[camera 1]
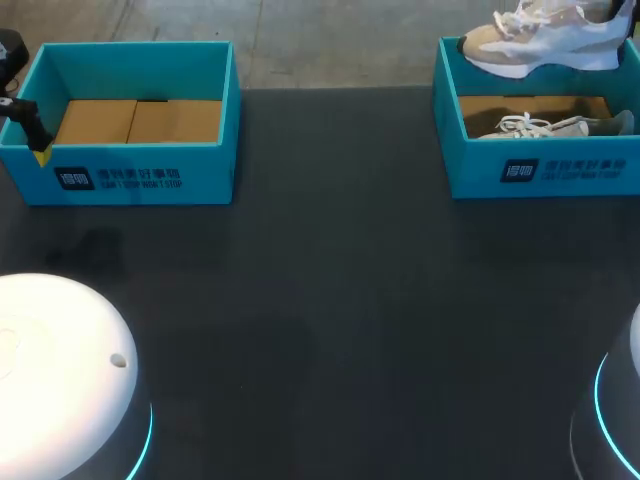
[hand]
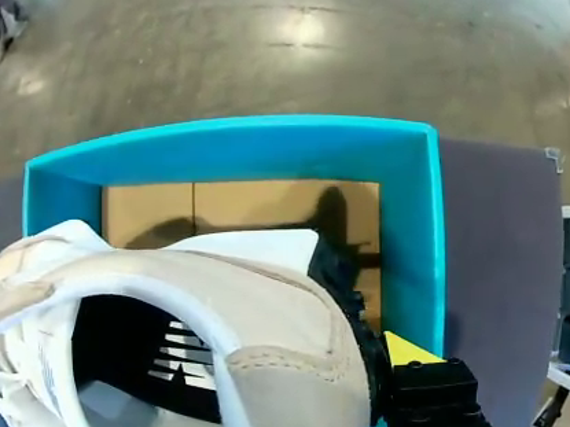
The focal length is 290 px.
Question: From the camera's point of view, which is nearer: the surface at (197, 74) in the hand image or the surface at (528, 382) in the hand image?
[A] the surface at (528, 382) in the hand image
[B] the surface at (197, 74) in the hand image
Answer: A

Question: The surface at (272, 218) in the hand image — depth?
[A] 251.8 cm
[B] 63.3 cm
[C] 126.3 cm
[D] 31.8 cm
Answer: D

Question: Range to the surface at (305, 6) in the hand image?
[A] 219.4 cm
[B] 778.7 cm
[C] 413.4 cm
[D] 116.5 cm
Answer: D

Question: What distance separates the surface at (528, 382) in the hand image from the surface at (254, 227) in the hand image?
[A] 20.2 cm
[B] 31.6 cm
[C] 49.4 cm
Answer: C

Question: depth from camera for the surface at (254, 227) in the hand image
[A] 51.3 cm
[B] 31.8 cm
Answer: B

